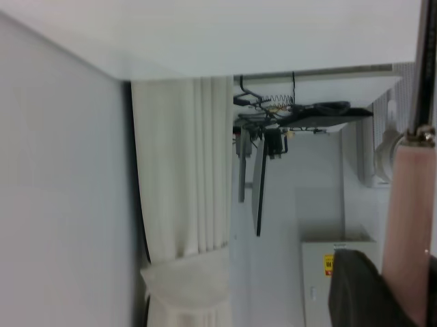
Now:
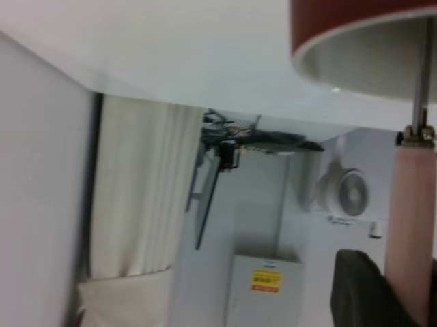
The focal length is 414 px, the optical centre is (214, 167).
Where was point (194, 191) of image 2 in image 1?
[246, 181]
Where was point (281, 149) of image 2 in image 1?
[328, 123]
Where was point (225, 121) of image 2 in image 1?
[262, 100]
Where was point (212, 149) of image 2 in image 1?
[258, 137]
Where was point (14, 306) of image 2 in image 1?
[76, 291]
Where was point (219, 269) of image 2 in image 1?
[288, 259]
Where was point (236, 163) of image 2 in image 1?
[285, 147]
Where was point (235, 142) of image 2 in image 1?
[279, 124]
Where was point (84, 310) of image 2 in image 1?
[149, 295]
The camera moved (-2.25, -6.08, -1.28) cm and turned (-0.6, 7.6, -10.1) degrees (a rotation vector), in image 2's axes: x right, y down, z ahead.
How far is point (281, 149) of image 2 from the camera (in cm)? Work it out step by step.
Match in image 1: (328, 123)
Lens distortion: small
Corrected for the turn = (328, 123) rotated by (0.6, -7.6, 10.1) degrees = (277, 135)
Parallax in y = 135 - 149 = -14 px
Pixels from centre = 135 - 167 = -32 px
Depth = (focal length * move down - pixels from centre * move ahead) / parallax = (414 * (-6.08) - (-32) * (-1.28)) / (-14) = (-2517.12 - 40.96) / (-14) = -2558.08 / (-14) = 182.7 cm
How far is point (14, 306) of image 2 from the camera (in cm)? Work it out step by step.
Match in image 1: (76, 291)
Lens distortion: small
Corrected for the turn = (76, 291) rotated by (0.6, -7.6, 10.1) degrees = (-8, 261)
Parallax in y = 261 - 306 = -45 px
Pixels from centre = 261 - 167 = 94 px
Depth = (focal length * move down - pixels from centre * move ahead) / parallax = (414 * (-6.08) - 94 * (-1.28)) / (-45) = (-2517.12 - (-120.32)) / (-45) = -2396.8 / (-45) = 53.3 cm
